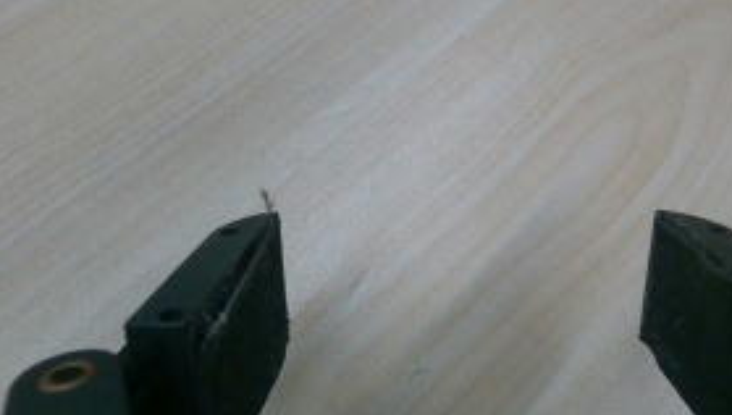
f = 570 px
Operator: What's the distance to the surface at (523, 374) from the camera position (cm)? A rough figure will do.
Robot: 12 cm
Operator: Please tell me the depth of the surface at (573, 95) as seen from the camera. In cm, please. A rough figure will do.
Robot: 14 cm
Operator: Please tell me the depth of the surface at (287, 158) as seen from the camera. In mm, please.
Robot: 137 mm
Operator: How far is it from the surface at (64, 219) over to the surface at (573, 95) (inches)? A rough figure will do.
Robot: 5 in
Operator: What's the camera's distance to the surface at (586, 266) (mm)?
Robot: 126 mm
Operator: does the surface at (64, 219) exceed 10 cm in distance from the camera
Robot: yes
